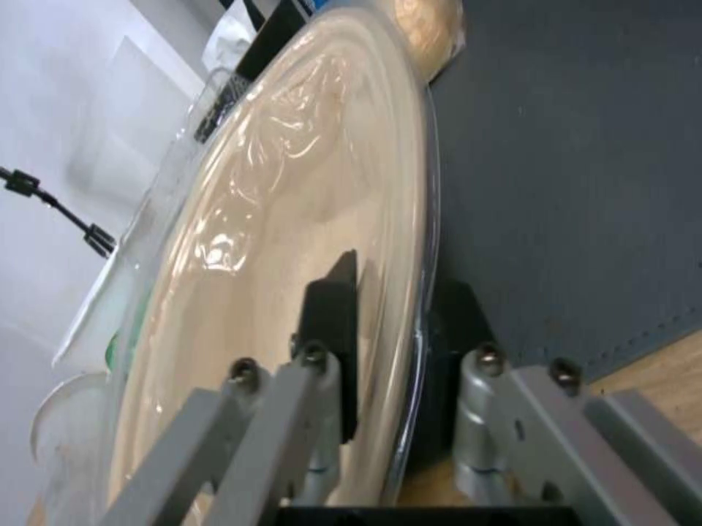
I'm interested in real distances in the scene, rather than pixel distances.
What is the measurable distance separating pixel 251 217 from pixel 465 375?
151mm

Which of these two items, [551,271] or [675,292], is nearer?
[675,292]

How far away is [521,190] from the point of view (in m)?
0.165

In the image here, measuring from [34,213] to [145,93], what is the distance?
45.8 centimetres

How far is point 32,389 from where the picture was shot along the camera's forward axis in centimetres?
102.4

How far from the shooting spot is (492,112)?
20.5cm

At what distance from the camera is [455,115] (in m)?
0.230

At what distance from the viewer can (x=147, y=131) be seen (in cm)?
70.6

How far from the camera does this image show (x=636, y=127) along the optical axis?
0.137 m

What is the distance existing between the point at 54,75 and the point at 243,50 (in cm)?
40.3

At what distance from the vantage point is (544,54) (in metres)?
0.194

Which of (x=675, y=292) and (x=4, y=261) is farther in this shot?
(x=4, y=261)

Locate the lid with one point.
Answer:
(293,220)

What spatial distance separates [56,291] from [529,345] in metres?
1.249

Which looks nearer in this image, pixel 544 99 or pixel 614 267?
pixel 614 267

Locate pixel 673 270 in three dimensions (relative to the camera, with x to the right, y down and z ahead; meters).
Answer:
(0.099, 0.002, 0.108)

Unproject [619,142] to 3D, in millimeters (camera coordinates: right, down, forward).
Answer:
(106, -36, 139)

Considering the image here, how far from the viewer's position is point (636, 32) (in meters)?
0.156
